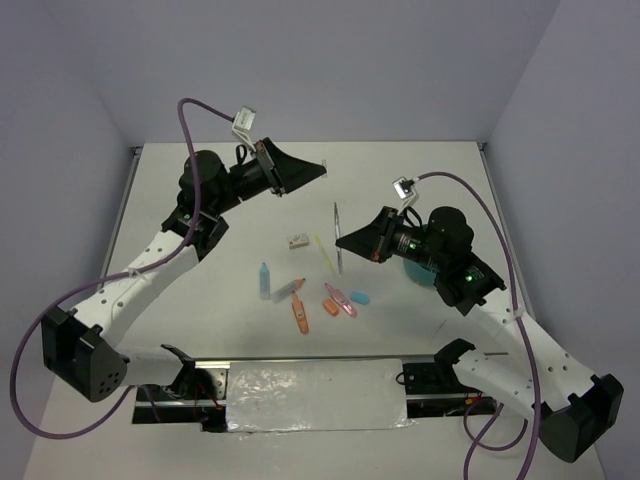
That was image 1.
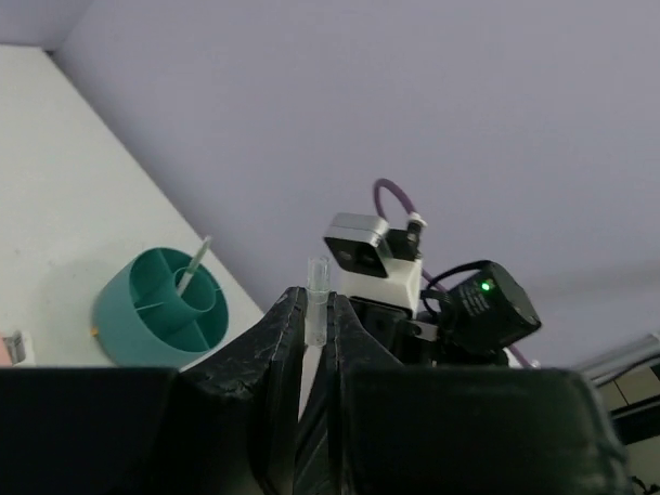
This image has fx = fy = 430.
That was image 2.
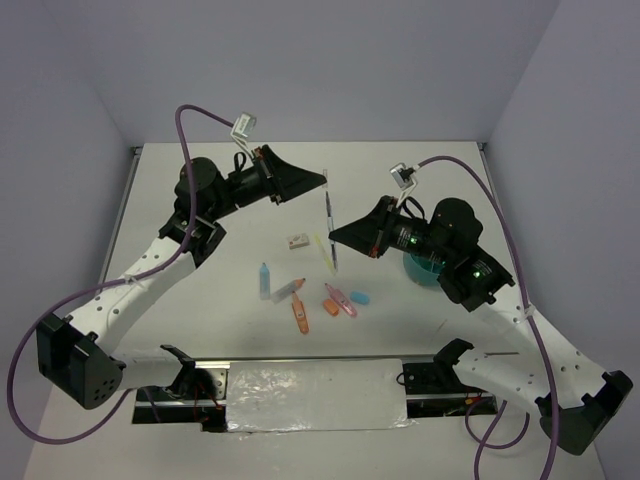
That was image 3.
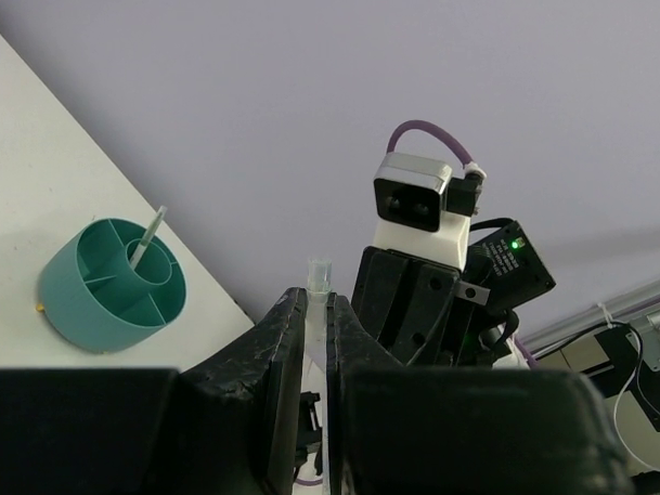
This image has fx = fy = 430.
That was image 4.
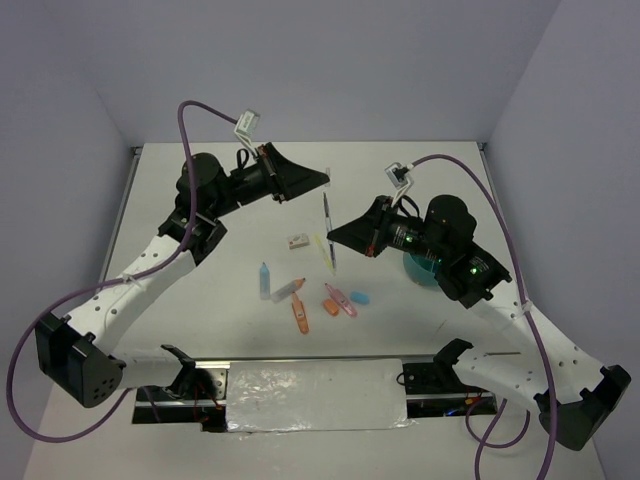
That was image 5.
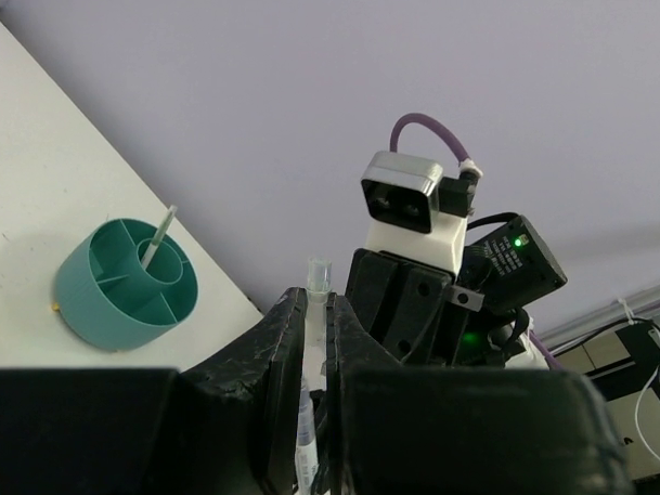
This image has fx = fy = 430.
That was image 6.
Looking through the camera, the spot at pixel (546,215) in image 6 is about 0.675 metres away.
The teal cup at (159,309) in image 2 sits 0.506 metres from the camera.
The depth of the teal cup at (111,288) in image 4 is 0.489 metres.
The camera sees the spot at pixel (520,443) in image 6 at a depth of 0.030 metres.
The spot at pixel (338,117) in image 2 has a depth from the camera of 0.691 metres.
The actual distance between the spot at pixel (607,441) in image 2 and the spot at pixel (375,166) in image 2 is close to 0.692 metres.
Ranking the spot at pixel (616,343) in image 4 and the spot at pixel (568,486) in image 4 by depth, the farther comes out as the spot at pixel (616,343) in image 4.
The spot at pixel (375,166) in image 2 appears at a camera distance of 0.705 metres.
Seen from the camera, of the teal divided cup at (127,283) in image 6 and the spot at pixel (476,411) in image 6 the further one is the teal divided cup at (127,283) in image 6.
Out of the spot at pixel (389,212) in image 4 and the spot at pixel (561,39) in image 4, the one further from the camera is the spot at pixel (561,39) in image 4.
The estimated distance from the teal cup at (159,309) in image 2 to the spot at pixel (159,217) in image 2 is 0.262 metres.
